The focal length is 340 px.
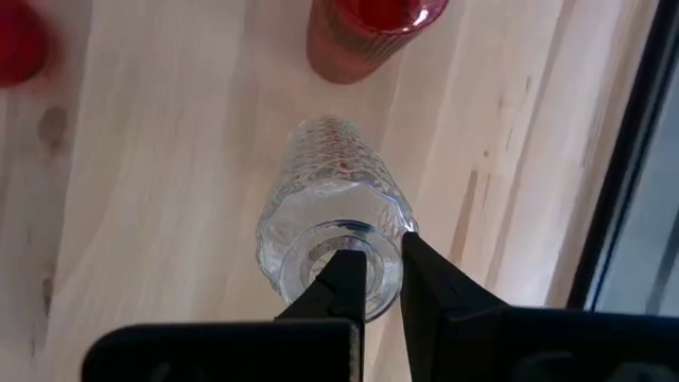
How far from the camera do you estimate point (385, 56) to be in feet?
0.533

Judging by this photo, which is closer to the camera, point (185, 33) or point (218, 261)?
point (185, 33)

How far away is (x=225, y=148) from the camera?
230mm

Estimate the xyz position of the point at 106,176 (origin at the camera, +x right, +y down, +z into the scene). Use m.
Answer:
(-0.154, -0.010, 0.219)

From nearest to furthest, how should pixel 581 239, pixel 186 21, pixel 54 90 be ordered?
pixel 186 21, pixel 54 90, pixel 581 239

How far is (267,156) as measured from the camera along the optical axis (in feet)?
0.772

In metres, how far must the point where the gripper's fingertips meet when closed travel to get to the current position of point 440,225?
0.216

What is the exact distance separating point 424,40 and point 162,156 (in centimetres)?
22.1

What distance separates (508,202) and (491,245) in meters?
0.044

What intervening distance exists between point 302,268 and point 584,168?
13.18 inches

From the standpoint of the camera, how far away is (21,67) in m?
0.222

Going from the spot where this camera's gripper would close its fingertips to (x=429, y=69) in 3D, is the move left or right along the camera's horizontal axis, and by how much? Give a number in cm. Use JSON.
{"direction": "right", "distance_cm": 6.0}

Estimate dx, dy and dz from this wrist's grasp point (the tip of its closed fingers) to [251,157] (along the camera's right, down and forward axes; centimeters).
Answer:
(-7.4, -4.2, 12.4)

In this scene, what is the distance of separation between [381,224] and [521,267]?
0.284 meters

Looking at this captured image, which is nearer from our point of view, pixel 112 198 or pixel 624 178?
pixel 112 198

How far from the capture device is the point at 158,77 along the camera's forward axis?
0.217 meters

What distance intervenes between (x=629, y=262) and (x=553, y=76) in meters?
0.203

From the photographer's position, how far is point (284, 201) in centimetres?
10.6

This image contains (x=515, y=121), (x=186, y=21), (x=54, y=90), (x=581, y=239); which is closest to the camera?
(x=186, y=21)

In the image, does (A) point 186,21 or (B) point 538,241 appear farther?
(B) point 538,241

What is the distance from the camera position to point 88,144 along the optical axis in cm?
21.5

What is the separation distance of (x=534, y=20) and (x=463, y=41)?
70 mm

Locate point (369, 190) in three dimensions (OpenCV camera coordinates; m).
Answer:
(0.007, 0.000, 0.106)

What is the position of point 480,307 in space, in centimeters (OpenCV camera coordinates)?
(2.4, 2.1, 6.2)

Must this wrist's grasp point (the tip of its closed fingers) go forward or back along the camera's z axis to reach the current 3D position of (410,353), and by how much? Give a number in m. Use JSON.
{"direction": "back", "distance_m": 0.034}

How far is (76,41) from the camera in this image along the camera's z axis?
0.244m

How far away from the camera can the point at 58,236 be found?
0.260 m
